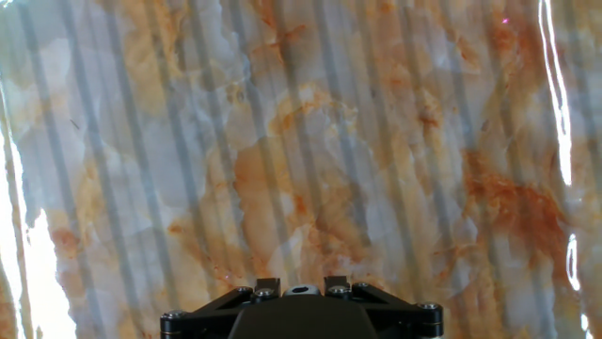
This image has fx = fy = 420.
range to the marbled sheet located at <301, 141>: 42.1 cm
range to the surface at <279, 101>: 41.9 cm
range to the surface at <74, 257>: 42.6 cm
